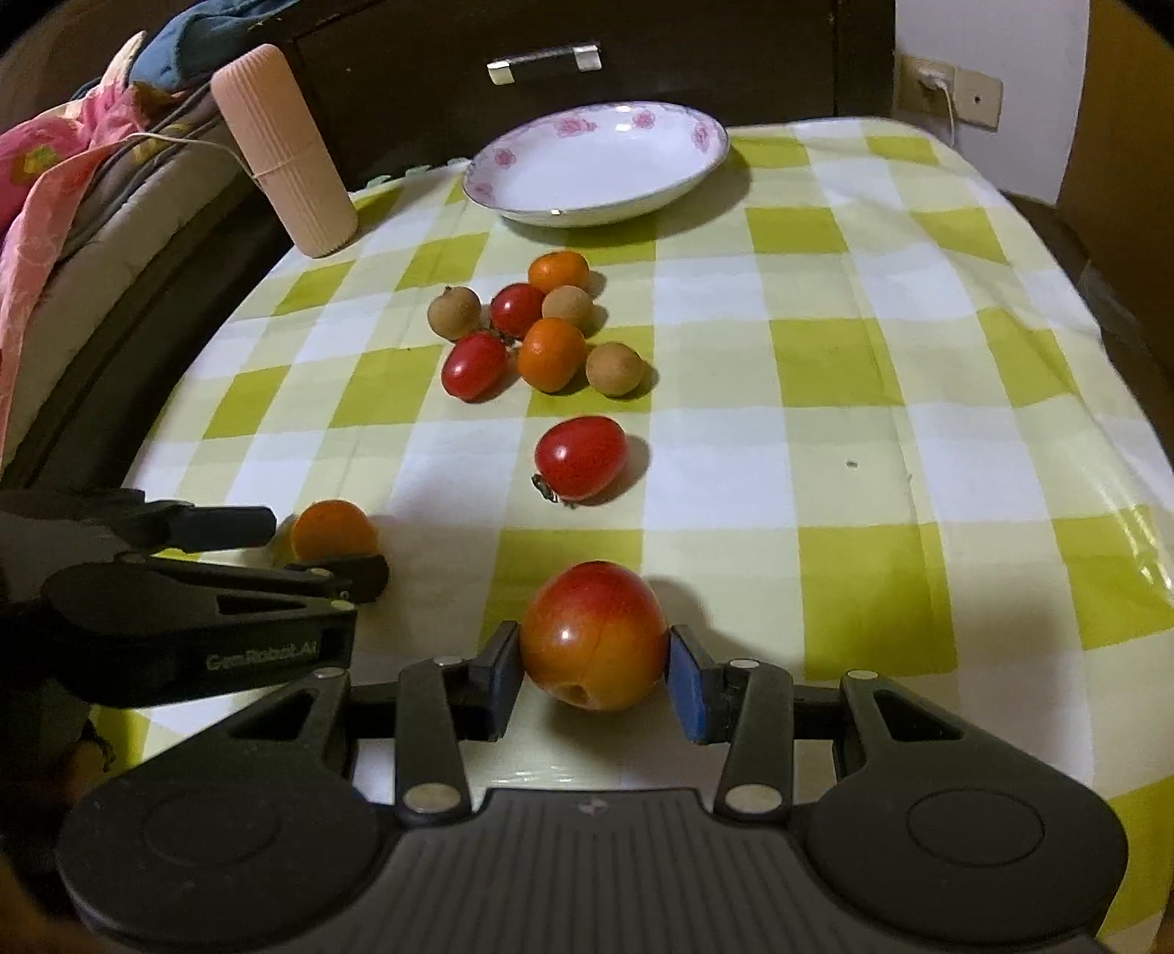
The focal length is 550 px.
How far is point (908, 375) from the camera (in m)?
0.216
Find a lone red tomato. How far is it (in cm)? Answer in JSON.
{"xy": [580, 457], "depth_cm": 20.2}
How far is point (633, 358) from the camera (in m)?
0.229
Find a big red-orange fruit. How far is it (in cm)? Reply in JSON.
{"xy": [593, 635], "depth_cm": 12.7}
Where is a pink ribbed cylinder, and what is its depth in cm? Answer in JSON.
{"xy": [286, 147], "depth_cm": 28.9}
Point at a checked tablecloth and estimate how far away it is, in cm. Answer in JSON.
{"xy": [844, 353], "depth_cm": 23.0}
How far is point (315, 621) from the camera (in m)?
0.126
